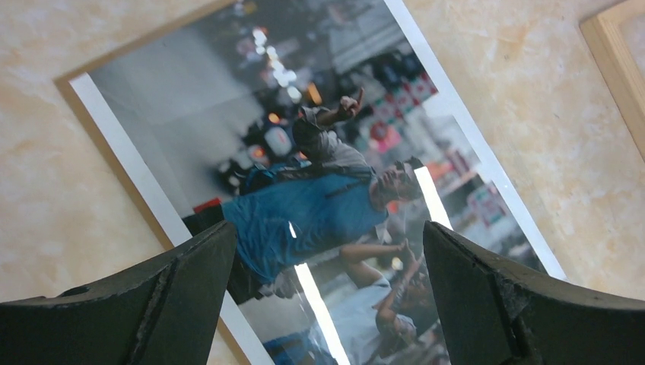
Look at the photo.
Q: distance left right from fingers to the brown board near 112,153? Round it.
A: 18cm to the left
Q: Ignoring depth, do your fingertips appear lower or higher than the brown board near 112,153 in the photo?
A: lower
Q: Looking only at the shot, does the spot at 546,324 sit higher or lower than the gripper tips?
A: lower
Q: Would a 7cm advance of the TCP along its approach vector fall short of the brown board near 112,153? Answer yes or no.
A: yes
